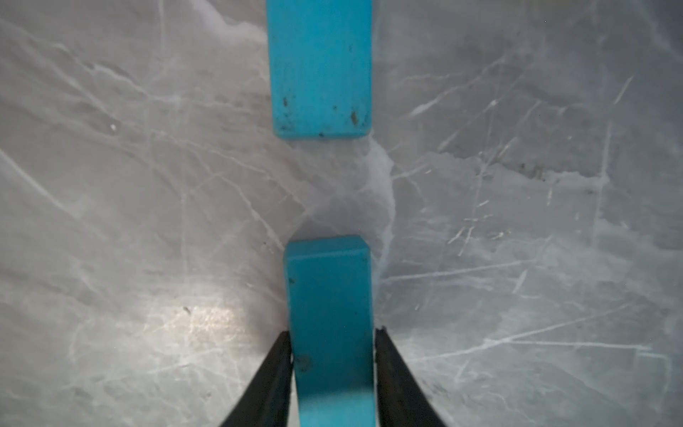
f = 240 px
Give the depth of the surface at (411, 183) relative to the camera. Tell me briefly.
The surface at (411, 183) is at a depth of 94 mm.
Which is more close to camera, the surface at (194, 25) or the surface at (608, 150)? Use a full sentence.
Between the surface at (194, 25) and the surface at (608, 150), the lens is nearest to the surface at (194, 25).
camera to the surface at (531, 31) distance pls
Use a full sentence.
The distance from the camera to the surface at (531, 31) is 89 mm.
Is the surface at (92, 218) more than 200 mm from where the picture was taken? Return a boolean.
false
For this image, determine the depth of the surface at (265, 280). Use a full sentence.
The distance between the lens and the surface at (265, 280) is 94 mm.
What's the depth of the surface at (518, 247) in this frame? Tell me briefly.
The surface at (518, 247) sits 106 mm from the camera.
